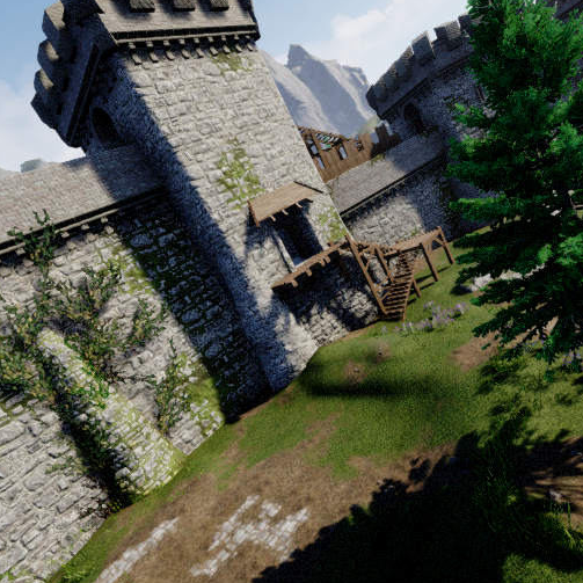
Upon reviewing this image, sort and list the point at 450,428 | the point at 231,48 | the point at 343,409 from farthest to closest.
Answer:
the point at 231,48 → the point at 343,409 → the point at 450,428

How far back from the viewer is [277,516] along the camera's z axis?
13261 millimetres

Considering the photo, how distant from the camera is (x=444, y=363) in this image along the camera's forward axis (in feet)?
51.2

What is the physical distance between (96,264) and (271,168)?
1177cm

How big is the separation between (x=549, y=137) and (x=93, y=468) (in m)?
21.8

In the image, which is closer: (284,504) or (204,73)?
(284,504)

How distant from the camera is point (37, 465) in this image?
17155 mm

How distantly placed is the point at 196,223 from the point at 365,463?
16.0 metres

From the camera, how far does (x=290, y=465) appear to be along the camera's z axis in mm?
15959

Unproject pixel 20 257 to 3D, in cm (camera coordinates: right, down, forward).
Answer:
(-1233, -143, 1829)

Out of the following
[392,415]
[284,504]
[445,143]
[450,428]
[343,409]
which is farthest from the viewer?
[445,143]

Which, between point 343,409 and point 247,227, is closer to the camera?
point 343,409

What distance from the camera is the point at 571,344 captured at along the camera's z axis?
752 cm

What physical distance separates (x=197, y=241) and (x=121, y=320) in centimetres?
640

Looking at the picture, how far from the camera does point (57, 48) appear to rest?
21.1m

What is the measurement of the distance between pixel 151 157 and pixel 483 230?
1119 inches

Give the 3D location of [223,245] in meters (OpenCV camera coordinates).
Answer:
(-3.78, -2.54, 21.81)

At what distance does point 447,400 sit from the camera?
13.6 m

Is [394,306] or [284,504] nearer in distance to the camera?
[284,504]

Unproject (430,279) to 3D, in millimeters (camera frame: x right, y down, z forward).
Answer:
(10910, -814, 28160)

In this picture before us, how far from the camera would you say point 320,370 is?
2122 cm

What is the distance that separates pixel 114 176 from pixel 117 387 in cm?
1117

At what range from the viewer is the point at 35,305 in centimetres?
1838
